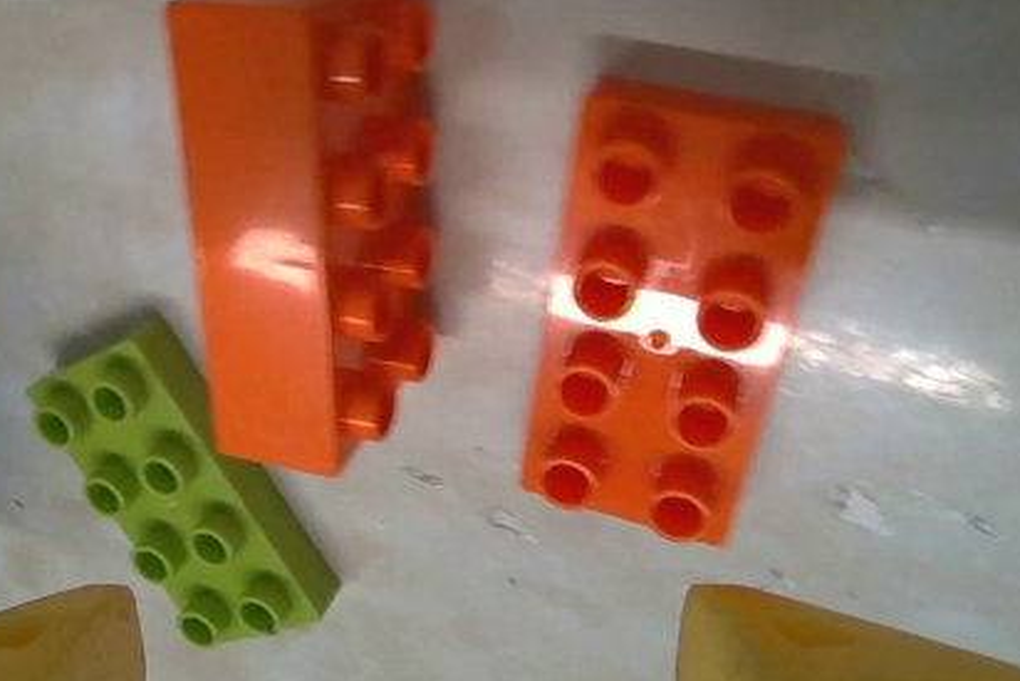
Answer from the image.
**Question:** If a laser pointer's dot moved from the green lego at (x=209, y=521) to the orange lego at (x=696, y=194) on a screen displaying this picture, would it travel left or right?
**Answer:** right

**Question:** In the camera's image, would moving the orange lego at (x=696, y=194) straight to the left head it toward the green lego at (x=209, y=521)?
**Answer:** yes

